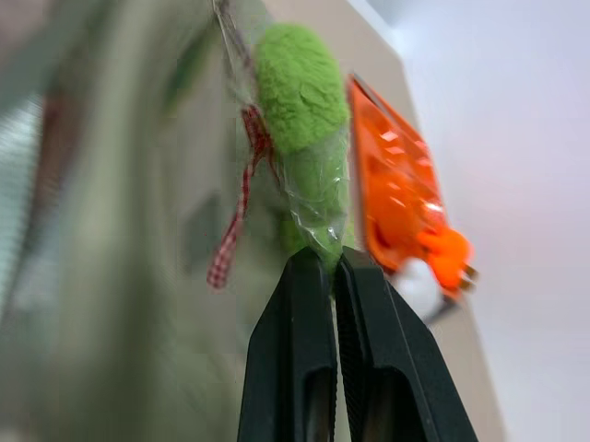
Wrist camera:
The distance from the camera to the surface at (324, 174) is 3.4 in.
From the surface at (362, 214) to the surface at (324, 174) it is 13.6 in.
When the surface at (440, 168) and the surface at (323, 284) are compared by distance to the camera, the closer is the surface at (323, 284).
The camera sees the surface at (402, 96) at a depth of 27.7 in.
Out of the surface at (362, 214) and the surface at (391, 376), the one further from the camera is the surface at (362, 214).
Measured from the camera, the surface at (429, 230) is 18.1 in away.
